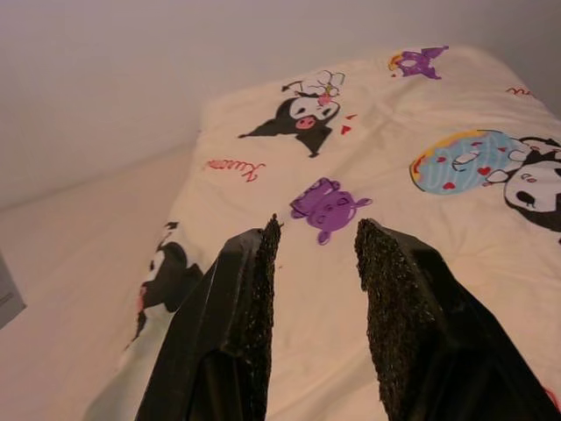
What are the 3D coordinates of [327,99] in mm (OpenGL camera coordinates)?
(96, 219, -721)

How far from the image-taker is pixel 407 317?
7.1 cm

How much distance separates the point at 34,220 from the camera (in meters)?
0.911

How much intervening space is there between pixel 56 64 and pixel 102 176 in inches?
11.18

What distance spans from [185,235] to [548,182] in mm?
492

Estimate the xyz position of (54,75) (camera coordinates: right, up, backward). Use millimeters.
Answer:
(-515, 303, -815)

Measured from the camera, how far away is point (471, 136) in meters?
0.506

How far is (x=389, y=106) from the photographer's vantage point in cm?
63.5

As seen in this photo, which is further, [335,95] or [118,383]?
[335,95]

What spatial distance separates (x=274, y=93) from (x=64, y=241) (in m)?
0.576

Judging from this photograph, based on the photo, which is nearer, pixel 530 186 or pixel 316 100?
pixel 530 186

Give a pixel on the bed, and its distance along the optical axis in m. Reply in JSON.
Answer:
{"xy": [368, 148], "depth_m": 0.570}

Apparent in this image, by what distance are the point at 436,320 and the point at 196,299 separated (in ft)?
0.147

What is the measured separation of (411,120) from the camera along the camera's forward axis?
58.6cm

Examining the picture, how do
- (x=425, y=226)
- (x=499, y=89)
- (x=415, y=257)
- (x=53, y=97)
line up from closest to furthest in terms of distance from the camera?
(x=415, y=257), (x=425, y=226), (x=499, y=89), (x=53, y=97)

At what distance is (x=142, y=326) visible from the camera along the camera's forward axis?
1.558ft

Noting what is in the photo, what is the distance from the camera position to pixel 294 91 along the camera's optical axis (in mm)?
776

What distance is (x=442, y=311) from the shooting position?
63 millimetres
